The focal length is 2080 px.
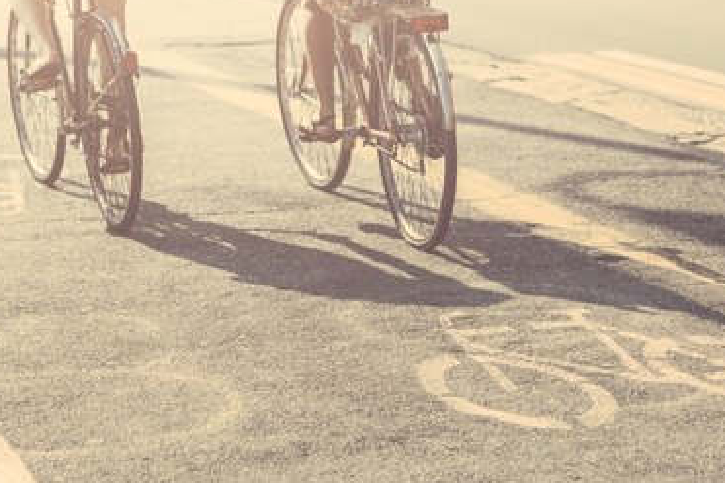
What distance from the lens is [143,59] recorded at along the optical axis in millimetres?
12509

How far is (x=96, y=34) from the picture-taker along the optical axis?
7.67 m

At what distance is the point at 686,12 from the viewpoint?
14.7m

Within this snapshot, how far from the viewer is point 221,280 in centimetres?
704

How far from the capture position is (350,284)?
694cm

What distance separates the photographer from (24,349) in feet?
20.4

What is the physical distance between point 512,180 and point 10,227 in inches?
83.5

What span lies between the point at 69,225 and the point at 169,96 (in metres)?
3.23

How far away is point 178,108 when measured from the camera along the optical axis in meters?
10.7

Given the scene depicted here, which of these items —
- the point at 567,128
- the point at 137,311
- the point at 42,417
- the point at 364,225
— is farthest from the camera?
the point at 567,128

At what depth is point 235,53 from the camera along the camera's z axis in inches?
501

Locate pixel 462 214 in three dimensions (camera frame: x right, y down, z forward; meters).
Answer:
(0.39, -0.11, 8.05)

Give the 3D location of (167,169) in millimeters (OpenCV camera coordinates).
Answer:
(-853, -316, 9086)

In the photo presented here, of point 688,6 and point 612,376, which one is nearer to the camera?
point 612,376

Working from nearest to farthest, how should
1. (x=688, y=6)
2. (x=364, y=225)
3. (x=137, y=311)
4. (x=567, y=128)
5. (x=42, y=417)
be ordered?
(x=42, y=417)
(x=137, y=311)
(x=364, y=225)
(x=567, y=128)
(x=688, y=6)

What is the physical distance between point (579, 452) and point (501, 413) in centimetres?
38

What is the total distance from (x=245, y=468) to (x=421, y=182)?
2.52 metres

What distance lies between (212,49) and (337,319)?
21.7ft

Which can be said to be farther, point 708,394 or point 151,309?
point 151,309

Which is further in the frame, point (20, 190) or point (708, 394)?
point (20, 190)

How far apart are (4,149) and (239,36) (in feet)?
13.5

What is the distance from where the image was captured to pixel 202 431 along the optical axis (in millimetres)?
5366

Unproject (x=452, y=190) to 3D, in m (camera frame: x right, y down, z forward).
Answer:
(0.30, -0.17, 7.06)
